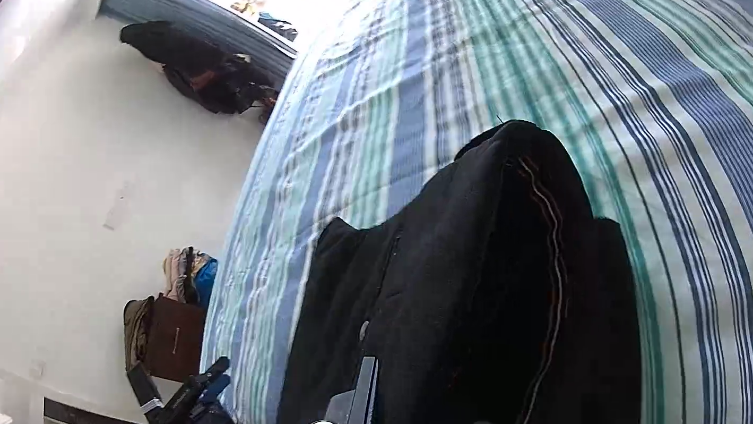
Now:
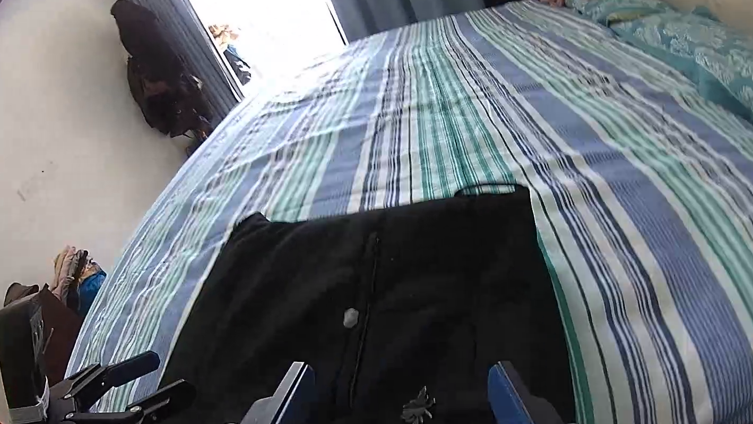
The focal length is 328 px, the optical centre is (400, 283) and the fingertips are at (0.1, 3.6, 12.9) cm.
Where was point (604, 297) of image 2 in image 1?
[697, 306]
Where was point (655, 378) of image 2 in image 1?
[732, 412]
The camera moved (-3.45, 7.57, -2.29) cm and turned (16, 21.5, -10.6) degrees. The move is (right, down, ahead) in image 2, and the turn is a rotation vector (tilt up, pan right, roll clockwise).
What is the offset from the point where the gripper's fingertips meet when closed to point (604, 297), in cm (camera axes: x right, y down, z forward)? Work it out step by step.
Match in image 1: (697, 306)
Lens distortion: too large to triangulate
Depth by eye ≈ 20.0 cm
Right of the camera ≈ 14.5 cm
Down from the camera ≈ 1.0 cm
From the fingertips = (right, down, depth) - fingertips = (14.5, 1.0, 20.0) - (0.1, 3.6, 12.9) = (14.4, -2.6, 7.1) cm
Between the fingers? no
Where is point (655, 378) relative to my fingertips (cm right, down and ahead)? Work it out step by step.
Match in image 1: (732, 412)
Lens distortion: too large to triangulate
Depth by eye ≈ 15.2 cm
Right of the camera ≈ 15.9 cm
Down from the camera ≈ 5.9 cm
From the fingertips = (right, down, depth) - fingertips = (15.9, 5.9, 15.2) - (0.1, 3.6, 12.9) = (15.8, 2.3, 2.3) cm
Between the fingers? no
